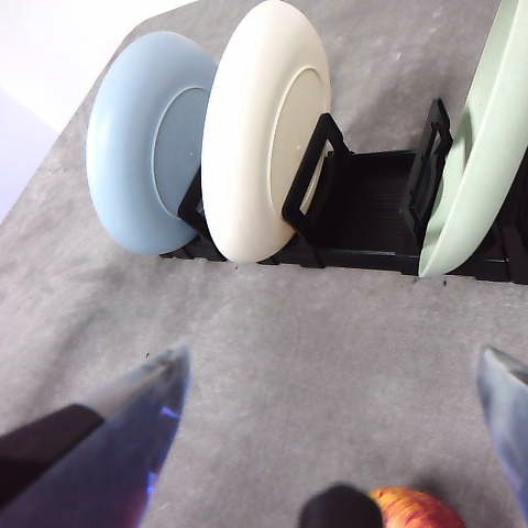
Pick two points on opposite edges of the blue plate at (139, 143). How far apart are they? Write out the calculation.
Physical size ≈ 18.6 cm
Edges: (133, 251), (159, 31)
Size in the image = √((159 − 133)² + (251 − 31)²) = 222 px
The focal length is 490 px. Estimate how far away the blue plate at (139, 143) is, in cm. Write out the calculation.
Depth = focal length × physical size ÷ size in the image = 490 × 18.6 ÷ 222 = 41.1 cm
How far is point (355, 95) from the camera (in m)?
0.54
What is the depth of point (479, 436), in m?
0.31
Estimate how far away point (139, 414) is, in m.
0.10
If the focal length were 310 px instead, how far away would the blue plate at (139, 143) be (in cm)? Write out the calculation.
Depth = focal length × physical size ÷ size in the image = 310 × 18.6 ÷ 222 = 26.0 cm
